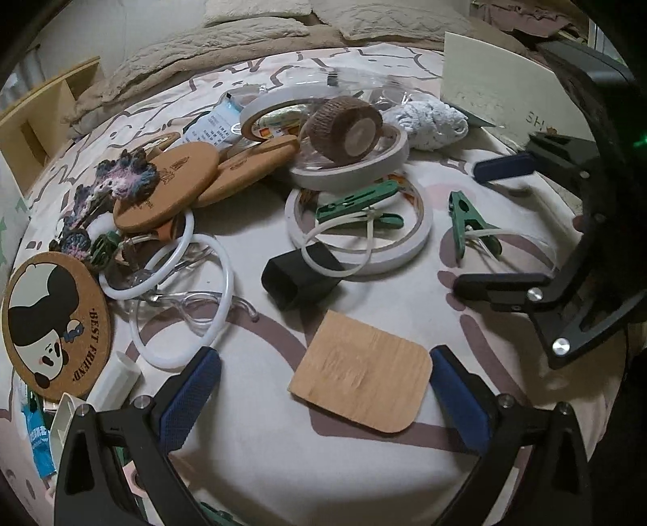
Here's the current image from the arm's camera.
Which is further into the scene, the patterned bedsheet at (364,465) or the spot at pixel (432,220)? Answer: That's the spot at pixel (432,220).
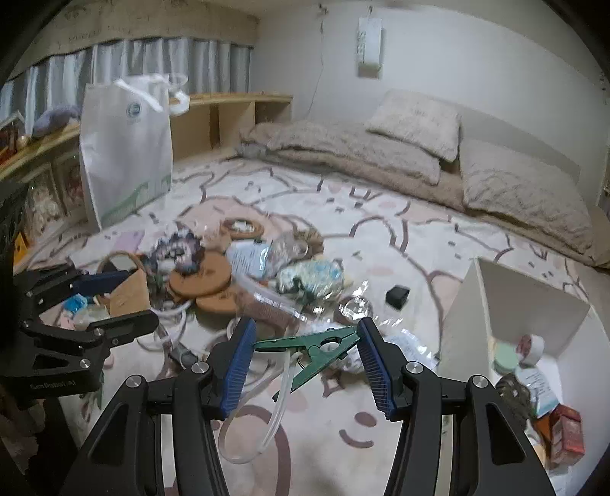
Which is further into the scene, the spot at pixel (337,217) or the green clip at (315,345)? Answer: That's the spot at pixel (337,217).
